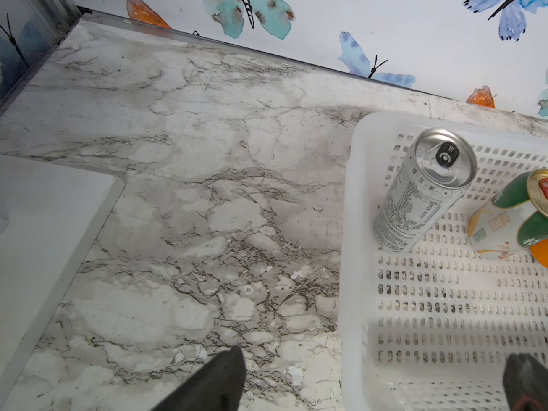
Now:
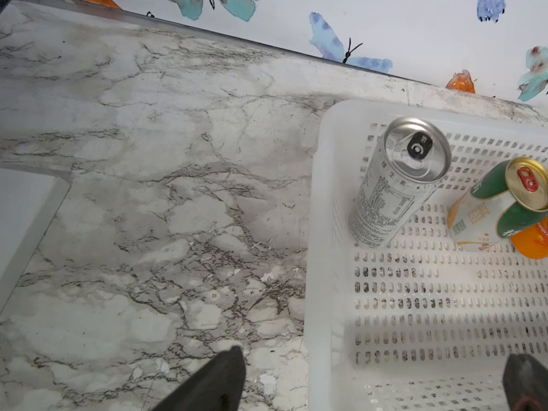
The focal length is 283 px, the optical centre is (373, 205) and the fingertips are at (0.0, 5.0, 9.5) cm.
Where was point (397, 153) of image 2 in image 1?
[426, 161]
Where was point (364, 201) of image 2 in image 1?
[392, 205]
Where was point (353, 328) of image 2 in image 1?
[376, 327]
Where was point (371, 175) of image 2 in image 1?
[400, 181]
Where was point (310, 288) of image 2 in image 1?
[343, 287]
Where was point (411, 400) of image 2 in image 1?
[433, 397]
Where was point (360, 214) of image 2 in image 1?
[386, 218]
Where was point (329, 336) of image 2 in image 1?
[361, 331]
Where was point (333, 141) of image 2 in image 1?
[364, 149]
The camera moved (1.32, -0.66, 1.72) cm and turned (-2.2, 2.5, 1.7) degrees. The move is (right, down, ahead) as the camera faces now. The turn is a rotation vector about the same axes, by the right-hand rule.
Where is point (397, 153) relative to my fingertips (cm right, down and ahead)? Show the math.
Same point in image 1: (426, 161)
Lens distortion: small
With the camera's turn undone = (426, 161) rotated by (2.2, -2.5, -1.7) degrees = (412, 149)
Shift in x = 412 - 397 = 15 px
Pixels from centre = 412 - 373 = 39 px
Depth = (focal length * move right - pixels from centre * move ahead) / shift = (283 * 1.32 - 39 * 1.72) / 15 = (373.56 - 67.08) / 15 = 306.48 / 15 = 20.4 cm
Right of the camera: about 1.7 cm
Down from the camera: about -3.6 cm
Offset = (right, down, depth) - fingertips = (1.7, -3.6, 20.4) - (0.0, 5.0, 9.5) = (1.7, -8.6, 10.9) cm
Is that point where the fingertips would close? no
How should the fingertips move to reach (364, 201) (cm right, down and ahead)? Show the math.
Same point in image 1: (392, 205)
Lens distortion: small
With the camera's turn undone = (392, 205) rotated by (2.2, -2.5, -1.7) degrees = (379, 194)
Shift in x = 379 - 364 = 15 px
Pixels from centre = 379 - 373 = 6 px
Depth = (focal length * move right - pixels from centre * move ahead) / shift = (283 * 1.32 - 6 * 1.72) / 15 = (373.56 - 10.32) / 15 = 363.24 / 15 = 24.2 cm
Right of the camera = (x - centre x) * depth / focal length = (364 - 373) * 24.2 / 283 = -0.8 cm
Down from the camera = (y - centre y) * depth / focal length = (201 - 205) * 24.2 / 283 = -0.3 cm
Offset = (right, down, depth) - fingertips = (-0.8, -0.3, 24.2) - (0.0, 5.0, 9.5) = (-0.8, -5.3, 14.7) cm
Is that point where the fingertips would close? no
